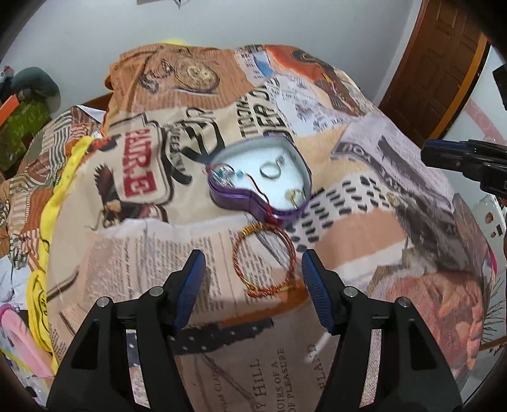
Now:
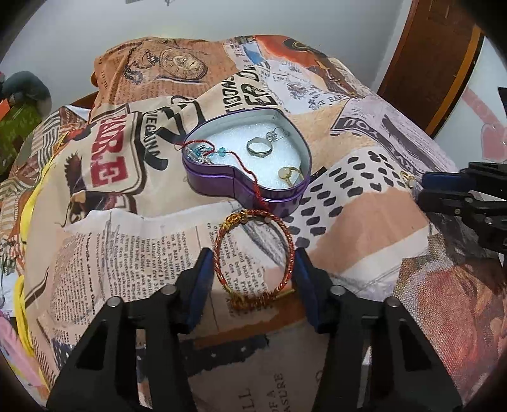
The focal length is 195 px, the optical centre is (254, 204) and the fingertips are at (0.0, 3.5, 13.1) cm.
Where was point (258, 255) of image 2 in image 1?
[267, 257]
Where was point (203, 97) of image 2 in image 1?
[220, 117]
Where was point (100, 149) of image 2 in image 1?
[131, 164]
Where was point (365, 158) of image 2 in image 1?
[356, 182]
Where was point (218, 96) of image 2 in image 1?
[233, 117]
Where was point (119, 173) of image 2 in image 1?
[149, 186]
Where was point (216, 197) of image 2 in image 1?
[234, 210]
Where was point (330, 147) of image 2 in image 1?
[328, 170]
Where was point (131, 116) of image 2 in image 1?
[154, 131]
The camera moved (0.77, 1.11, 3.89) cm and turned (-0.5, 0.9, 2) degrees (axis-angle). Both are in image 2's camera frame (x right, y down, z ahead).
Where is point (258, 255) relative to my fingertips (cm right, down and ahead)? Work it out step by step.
In image 1: (267, 257)
Lens distortion: small
Without the rotation = (267, 257) rotated by (0.5, -0.9, -2) degrees = (266, 255)
Disparity in x = 266 − 258 = 8 px, too small to triangulate
Depth ≈ 12.3 cm
Right of the camera = (x − centre x) × depth / focal length = (258 − 254) × 12.3 / 195 = 0.3 cm
Down from the camera = (y − centre y) × depth / focal length = (255 − 204) × 12.3 / 195 = 3.2 cm
From the fingertips = (right, down, depth) − fingertips = (0.3, 3.2, 12.3) − (0.0, 3.5, 13.1) = (0.3, -0.3, -0.8) cm
Is that point where the fingertips would close? yes
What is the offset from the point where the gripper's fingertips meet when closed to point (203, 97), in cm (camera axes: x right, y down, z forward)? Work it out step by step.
In image 1: (220, 117)
Lens distortion: too large to triangulate
Depth ≈ 20.7 cm
Right of the camera ≈ -6.3 cm
Down from the camera ≈ -13.0 cm
From the fingertips = (right, down, depth) − fingertips = (-6.3, -13.0, 20.7) − (0.0, 3.5, 13.1) = (-6.3, -16.5, 7.6) cm
Is that point where the fingertips would close? no
